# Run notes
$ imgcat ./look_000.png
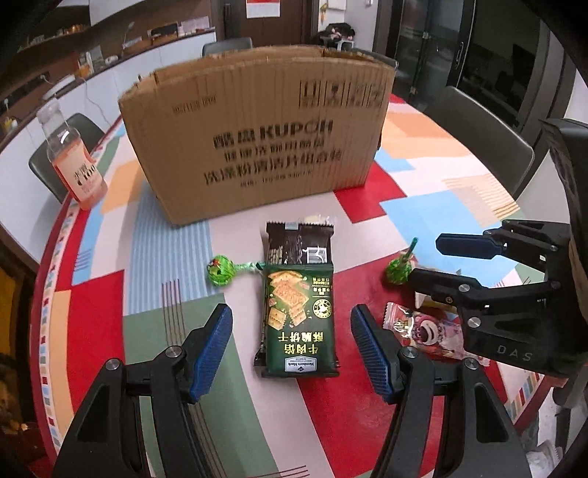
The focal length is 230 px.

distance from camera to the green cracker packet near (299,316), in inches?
5.9 inches
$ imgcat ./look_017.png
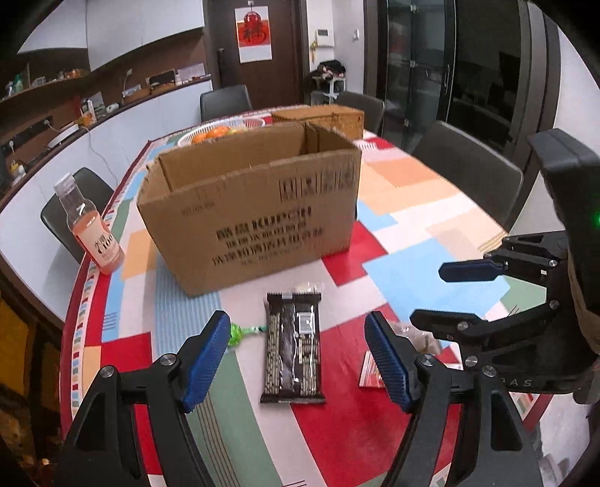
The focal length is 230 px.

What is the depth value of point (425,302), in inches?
10.2 inches
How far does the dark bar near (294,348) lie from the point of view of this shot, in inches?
8.5 inches
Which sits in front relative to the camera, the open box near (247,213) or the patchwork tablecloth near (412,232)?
The open box
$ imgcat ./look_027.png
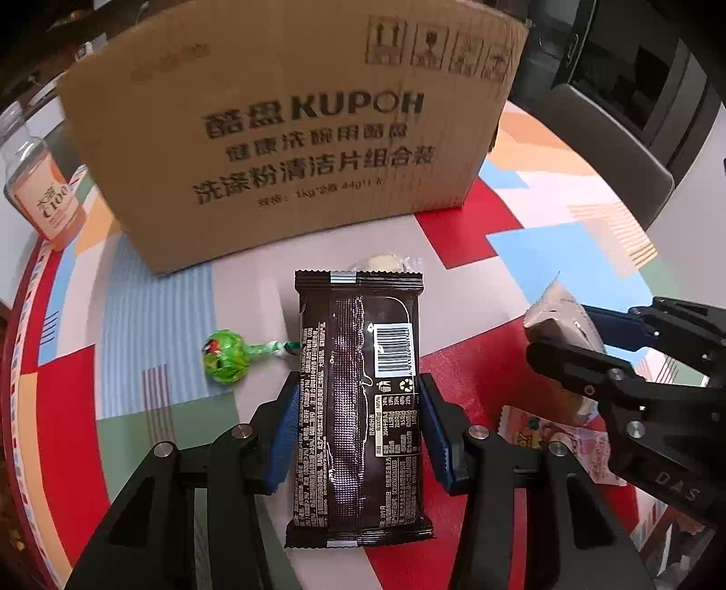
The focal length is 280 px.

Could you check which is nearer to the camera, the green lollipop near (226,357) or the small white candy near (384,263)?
The green lollipop
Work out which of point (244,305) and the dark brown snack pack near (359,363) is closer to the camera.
The dark brown snack pack near (359,363)
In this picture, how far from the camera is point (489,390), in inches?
5.4 inches
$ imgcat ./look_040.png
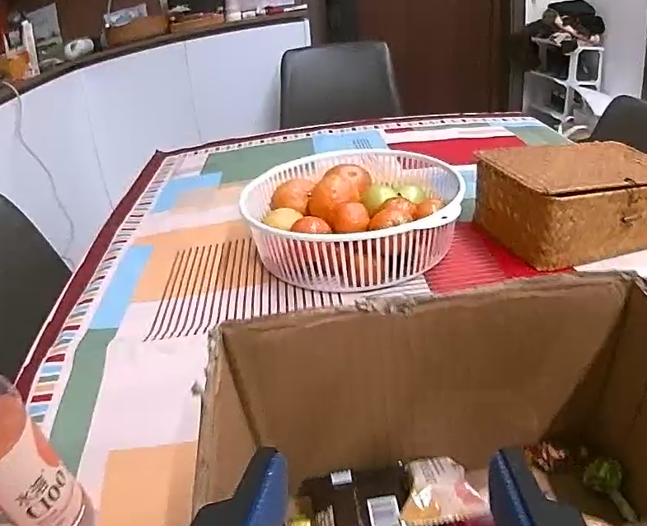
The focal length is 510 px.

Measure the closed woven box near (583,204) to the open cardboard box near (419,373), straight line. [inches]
13.3 inches
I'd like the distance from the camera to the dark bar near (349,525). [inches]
10.0 inches
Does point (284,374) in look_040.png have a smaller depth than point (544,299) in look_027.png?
No
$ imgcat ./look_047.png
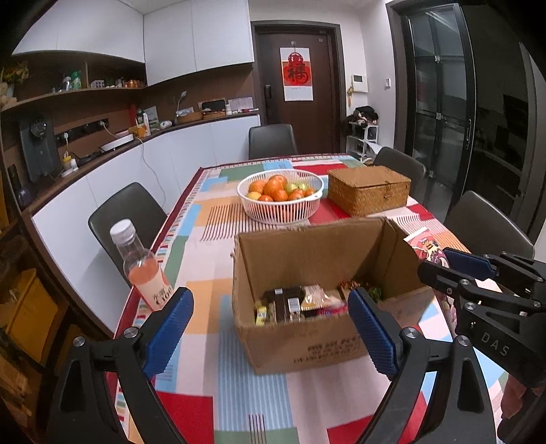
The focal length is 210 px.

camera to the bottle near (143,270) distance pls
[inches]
11.1 inches
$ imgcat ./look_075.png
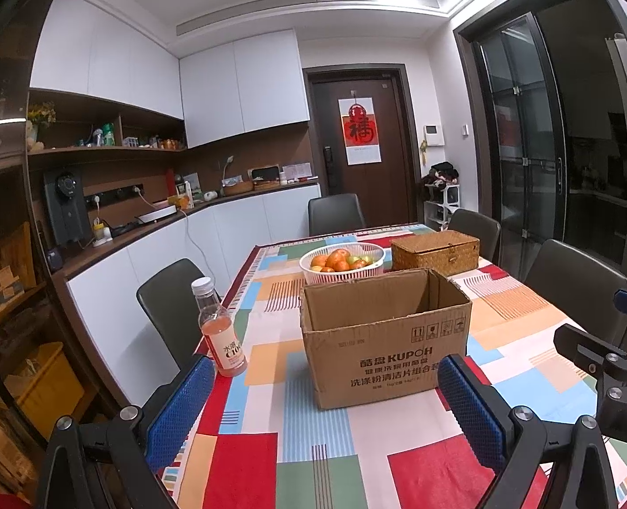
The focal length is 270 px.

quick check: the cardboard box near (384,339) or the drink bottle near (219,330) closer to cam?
The cardboard box
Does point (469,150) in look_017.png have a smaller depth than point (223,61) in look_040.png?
Yes
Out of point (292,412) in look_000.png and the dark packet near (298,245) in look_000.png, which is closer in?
Point (292,412) in look_000.png
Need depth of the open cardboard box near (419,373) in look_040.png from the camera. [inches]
10.2 inches
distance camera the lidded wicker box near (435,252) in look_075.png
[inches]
27.3 inches
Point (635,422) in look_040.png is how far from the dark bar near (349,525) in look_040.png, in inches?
7.2 inches
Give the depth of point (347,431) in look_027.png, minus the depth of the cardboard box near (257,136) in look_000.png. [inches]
-2.6 inches
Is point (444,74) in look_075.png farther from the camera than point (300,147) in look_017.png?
Yes
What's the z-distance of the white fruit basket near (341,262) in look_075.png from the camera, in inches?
28.9 inches
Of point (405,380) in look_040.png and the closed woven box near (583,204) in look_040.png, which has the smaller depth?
Point (405,380) in look_040.png
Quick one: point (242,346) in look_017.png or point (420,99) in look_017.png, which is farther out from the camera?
Point (420,99) in look_017.png
